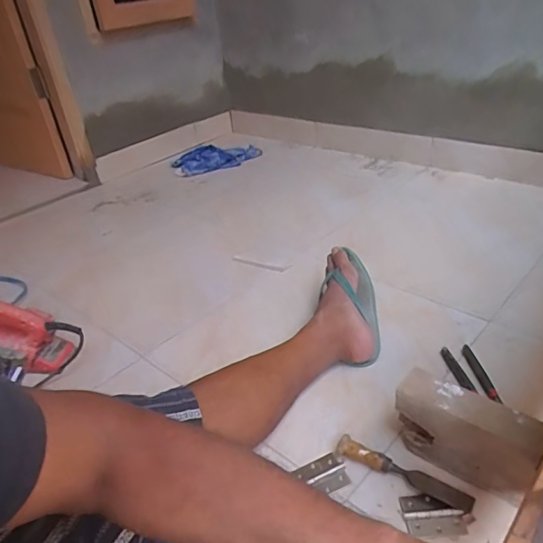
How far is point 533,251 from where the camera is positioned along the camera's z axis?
115.8cm

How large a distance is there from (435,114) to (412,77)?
0.14 m

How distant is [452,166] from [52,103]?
157.8cm

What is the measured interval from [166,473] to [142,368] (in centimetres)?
66.1

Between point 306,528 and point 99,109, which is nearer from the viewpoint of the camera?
point 306,528

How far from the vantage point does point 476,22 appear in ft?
4.55

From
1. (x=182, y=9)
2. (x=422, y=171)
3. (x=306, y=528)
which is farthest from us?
(x=182, y=9)

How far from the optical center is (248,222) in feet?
5.02

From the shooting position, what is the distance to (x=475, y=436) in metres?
0.64

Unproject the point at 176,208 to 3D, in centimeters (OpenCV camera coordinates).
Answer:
(-32.0, -21.0, 163.0)

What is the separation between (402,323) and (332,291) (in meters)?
0.16

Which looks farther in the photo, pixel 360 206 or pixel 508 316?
pixel 360 206

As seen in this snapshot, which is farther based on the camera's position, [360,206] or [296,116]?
[296,116]

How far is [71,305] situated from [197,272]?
1.091 feet

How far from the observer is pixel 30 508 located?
31.2 cm

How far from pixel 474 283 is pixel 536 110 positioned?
2.134ft

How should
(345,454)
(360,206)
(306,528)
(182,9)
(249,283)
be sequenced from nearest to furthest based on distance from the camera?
(306,528)
(345,454)
(249,283)
(360,206)
(182,9)

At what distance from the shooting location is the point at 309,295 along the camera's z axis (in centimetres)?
109.0

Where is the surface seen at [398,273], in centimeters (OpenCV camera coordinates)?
(29.1, 0.5, 110.1)

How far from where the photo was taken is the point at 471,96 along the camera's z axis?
4.848 ft

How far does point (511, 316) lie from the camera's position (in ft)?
3.13

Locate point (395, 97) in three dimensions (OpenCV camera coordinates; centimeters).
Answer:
(42.4, -59.3, 166.2)

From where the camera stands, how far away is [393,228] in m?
1.29
